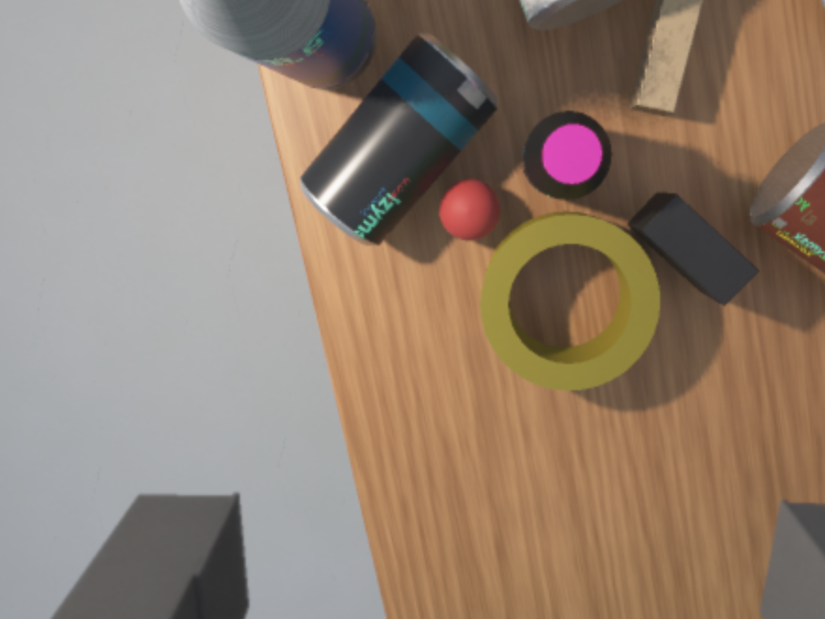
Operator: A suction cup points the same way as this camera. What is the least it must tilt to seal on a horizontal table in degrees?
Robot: 12
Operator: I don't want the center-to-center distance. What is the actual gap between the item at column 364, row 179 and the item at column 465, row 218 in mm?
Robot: 10
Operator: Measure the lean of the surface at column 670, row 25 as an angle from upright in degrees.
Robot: 89
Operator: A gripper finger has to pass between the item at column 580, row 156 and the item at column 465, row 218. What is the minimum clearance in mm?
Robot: 22
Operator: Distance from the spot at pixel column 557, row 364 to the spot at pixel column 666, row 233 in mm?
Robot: 104
